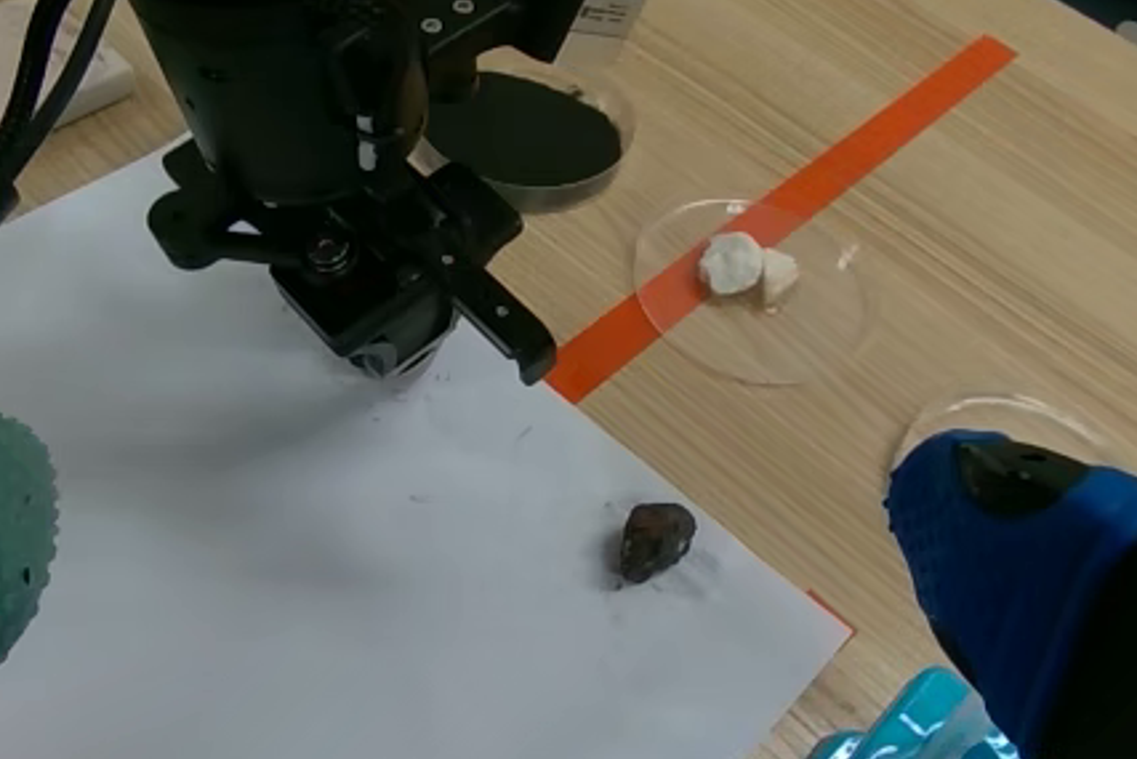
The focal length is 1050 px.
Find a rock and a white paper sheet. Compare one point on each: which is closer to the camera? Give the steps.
Rock: pixel (659, 531), depth: about 30.3 cm
White paper sheet: pixel (328, 752), depth: about 27.4 cm
Depths: 27.4 < 30.3
Answer: white paper sheet
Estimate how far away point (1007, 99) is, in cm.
48.1
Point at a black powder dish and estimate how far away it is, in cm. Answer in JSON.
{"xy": [541, 139], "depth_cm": 41.6}
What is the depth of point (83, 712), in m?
0.271
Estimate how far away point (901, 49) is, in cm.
49.1
